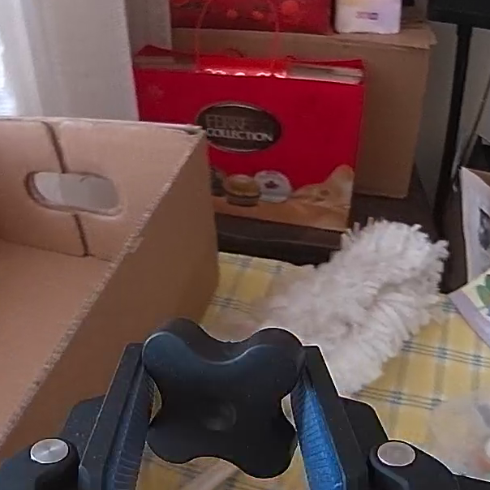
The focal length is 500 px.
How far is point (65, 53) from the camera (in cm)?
43.3
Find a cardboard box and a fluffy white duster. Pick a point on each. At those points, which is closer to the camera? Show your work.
Cardboard box: pixel (397, 62), depth: about 63.7 cm
Fluffy white duster: pixel (356, 307), depth: about 31.7 cm
Depths: 31.7 < 63.7
Closer: fluffy white duster
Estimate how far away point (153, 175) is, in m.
0.36
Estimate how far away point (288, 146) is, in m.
0.66
